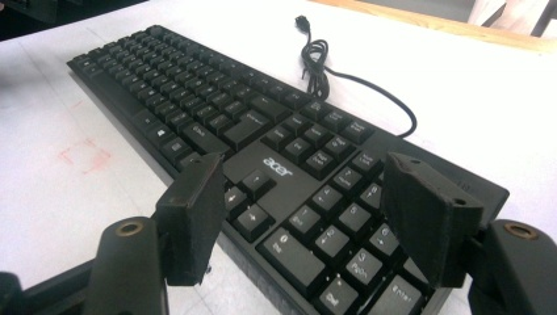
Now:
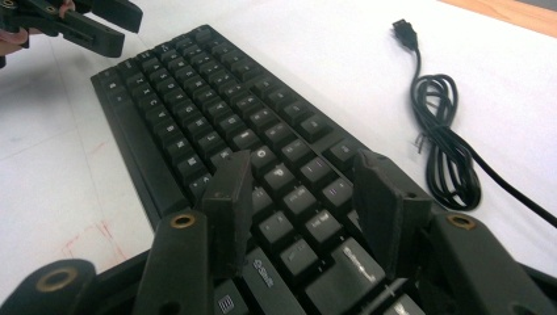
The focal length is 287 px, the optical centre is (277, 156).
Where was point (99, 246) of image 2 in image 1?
[86, 150]
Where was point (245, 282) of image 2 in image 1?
[189, 137]
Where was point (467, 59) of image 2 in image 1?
[342, 35]
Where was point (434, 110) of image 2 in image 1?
[316, 60]
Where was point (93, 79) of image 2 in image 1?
[69, 63]
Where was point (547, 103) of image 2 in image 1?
[385, 52]
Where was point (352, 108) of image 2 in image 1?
[264, 65]
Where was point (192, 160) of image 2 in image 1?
[152, 92]
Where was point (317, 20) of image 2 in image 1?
[243, 21]
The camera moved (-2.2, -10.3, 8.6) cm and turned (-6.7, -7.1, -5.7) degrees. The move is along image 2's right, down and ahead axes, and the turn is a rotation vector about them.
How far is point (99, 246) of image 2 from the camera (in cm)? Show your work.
In image 1: (86, 150)
Lens distortion: small
Without the rotation = (86, 150) rotated by (6.7, 7.1, 5.7) degrees = (135, 102)
Shift in y = 102 - 246 = -144 px
Pixels from centre = 102 - 156 = -54 px
Depth = (focal length * move down - pixels from centre * move ahead) / shift = (287 * (-10.3) - (-54) * 8.6) / (-144) = (-2956.1 - (-464.4)) / (-144) = -2491.7 / (-144) = 17.3 cm
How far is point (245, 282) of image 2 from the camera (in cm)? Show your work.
In image 1: (189, 137)
Lens distortion: small
Without the rotation = (189, 137) rotated by (6.7, 7.1, 5.7) degrees = (229, 97)
Shift in y = 97 - 282 = -185 px
Pixels from centre = 97 - 156 = -59 px
Depth = (focal length * move down - pixels from centre * move ahead) / shift = (287 * (-10.3) - (-59) * 8.6) / (-185) = (-2956.1 - (-507.4)) / (-185) = -2448.7 / (-185) = 13.2 cm
